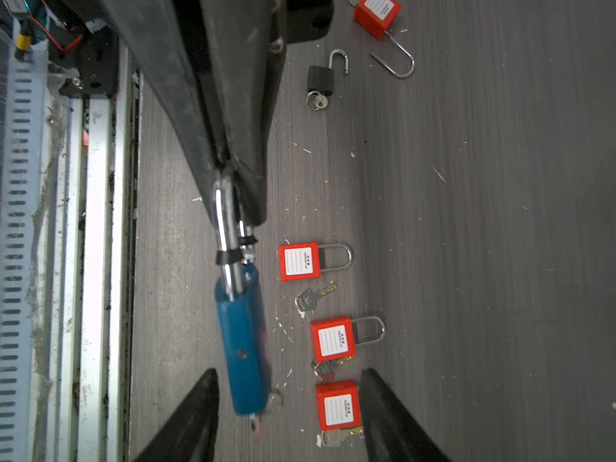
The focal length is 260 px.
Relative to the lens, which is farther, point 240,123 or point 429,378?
point 429,378

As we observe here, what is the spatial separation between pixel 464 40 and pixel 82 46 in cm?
48.4

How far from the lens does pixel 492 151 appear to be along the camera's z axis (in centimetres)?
36.2

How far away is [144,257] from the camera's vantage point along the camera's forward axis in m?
0.288

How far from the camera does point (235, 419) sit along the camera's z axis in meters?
0.287

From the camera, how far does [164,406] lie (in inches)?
10.94

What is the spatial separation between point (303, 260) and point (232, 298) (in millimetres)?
222

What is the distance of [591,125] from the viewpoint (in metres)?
0.388

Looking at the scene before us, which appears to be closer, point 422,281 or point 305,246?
point 305,246

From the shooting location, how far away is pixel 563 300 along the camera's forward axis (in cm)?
36.0

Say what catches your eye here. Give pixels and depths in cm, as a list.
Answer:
- blue padlock (243, 352): 7.4 cm

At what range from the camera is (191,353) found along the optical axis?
286mm

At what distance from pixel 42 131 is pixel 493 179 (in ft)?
1.818

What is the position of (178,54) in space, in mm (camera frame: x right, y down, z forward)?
(-34, -43, 65)

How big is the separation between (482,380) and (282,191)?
13.07 inches

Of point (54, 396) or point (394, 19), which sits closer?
point (54, 396)

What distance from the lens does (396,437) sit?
6.8 centimetres

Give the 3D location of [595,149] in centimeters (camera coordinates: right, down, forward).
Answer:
(39.8, -10.6, 38.5)
